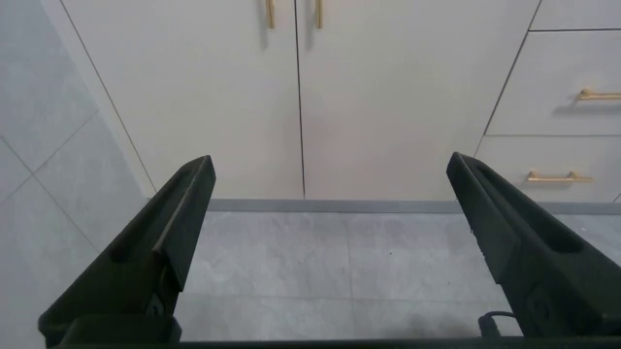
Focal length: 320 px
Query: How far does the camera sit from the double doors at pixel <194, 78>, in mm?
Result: 628 millimetres
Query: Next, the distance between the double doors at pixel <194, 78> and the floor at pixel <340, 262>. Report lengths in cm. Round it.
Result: 60 centimetres
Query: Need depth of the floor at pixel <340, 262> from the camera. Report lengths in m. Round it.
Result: 0.89 metres
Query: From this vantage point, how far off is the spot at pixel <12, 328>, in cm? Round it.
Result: 48 centimetres
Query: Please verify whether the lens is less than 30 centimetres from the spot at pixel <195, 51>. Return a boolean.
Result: False
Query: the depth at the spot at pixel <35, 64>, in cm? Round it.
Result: 52 centimetres
